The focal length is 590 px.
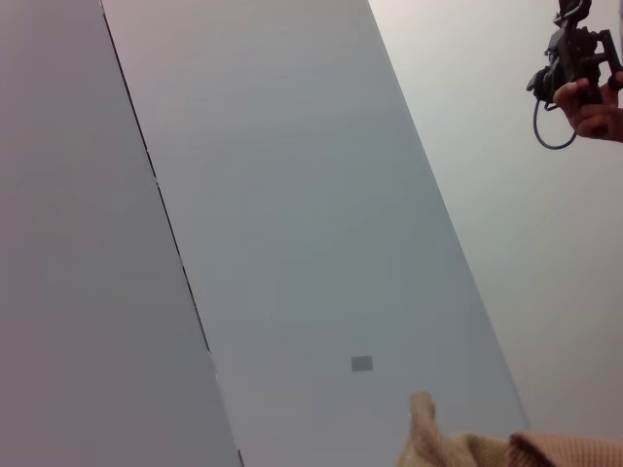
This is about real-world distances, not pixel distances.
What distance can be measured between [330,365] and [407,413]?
13.2cm

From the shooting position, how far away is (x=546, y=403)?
163.8cm

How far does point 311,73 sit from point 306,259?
30.9 centimetres

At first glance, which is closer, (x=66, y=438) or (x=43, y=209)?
(x=66, y=438)

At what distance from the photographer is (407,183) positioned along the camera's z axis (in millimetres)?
957

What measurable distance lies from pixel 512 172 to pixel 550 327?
438 mm

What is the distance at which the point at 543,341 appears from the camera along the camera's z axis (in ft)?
5.41

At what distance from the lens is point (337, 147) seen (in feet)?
3.11

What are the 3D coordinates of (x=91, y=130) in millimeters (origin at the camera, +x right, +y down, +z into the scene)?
(-296, -147, 830)

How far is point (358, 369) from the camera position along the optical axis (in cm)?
87.8

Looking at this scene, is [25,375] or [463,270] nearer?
[25,375]

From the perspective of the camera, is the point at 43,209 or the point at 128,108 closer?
the point at 43,209

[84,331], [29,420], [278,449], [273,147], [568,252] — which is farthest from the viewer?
[568,252]

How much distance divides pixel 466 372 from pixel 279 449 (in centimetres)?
30.5

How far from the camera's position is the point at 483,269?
1758 millimetres

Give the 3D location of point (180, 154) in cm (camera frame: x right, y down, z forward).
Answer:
(-18.8, -12.4, 89.8)

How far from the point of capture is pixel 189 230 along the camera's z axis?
2.866 feet

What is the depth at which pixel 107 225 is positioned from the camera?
0.79 m

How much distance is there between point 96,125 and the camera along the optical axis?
0.84 metres

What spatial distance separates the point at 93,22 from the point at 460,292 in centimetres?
69.8

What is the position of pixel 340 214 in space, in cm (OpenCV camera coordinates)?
(5.5, -3.4, 92.5)

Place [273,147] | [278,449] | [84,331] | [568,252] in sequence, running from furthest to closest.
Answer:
[568,252], [273,147], [278,449], [84,331]

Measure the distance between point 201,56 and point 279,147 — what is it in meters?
0.19
